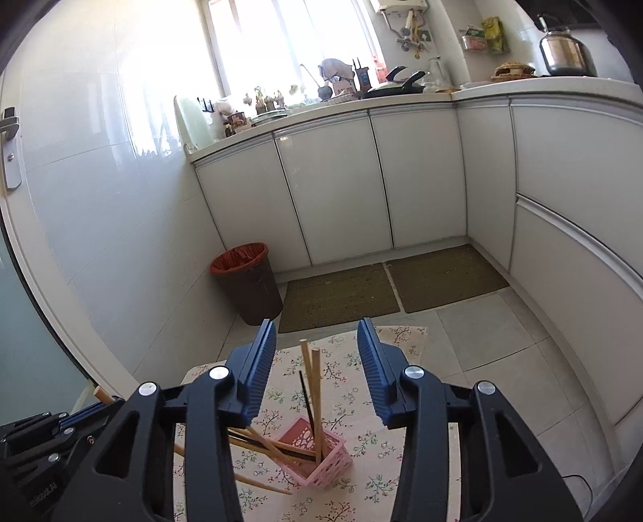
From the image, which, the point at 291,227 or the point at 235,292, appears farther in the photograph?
the point at 291,227

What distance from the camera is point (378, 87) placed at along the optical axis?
944mm

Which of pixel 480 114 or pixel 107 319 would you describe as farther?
pixel 480 114

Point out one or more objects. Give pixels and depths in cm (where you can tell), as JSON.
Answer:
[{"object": "table", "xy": [362, 402], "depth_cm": 38.0}, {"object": "pink basket", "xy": [322, 456]}]

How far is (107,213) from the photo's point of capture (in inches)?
19.72

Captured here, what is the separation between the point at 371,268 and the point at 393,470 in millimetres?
1021

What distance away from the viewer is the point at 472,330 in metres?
0.718

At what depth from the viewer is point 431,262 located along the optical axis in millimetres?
1123

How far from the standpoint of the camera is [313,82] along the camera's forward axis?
1.291 m

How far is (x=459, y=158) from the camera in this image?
0.909m

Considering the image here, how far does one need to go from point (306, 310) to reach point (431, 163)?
853mm

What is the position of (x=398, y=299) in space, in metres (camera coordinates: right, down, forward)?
(0.334, 0.141, 0.970)

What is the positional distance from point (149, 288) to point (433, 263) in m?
1.190

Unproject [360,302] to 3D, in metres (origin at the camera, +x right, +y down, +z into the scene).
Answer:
(0.183, 0.155, 1.026)

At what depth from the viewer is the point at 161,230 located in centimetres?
74.6

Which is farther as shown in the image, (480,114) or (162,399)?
(480,114)

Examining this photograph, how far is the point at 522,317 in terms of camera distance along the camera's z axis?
662 mm

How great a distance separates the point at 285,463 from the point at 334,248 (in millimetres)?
1009
